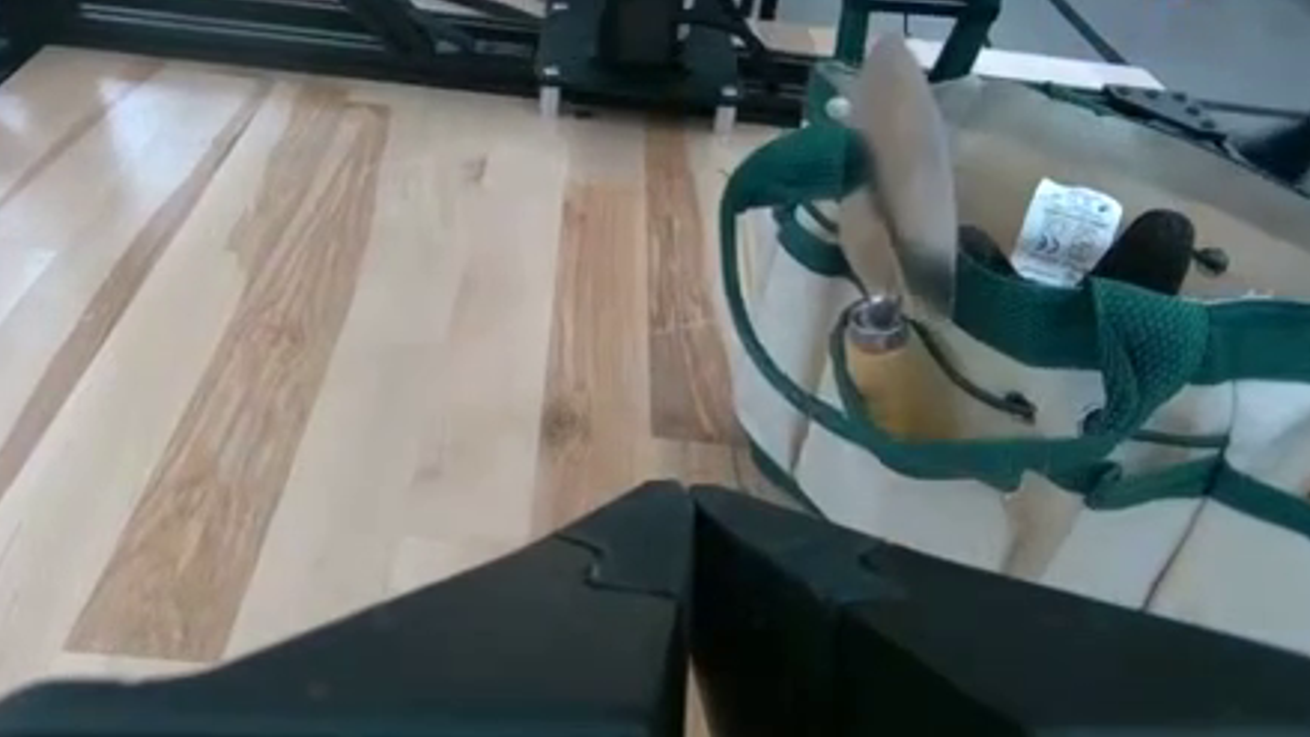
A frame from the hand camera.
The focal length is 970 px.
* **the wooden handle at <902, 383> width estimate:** 2.2 cm.
